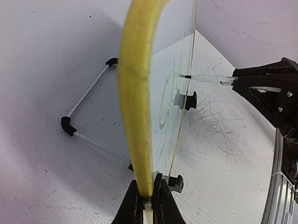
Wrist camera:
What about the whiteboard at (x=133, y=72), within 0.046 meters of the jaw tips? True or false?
False
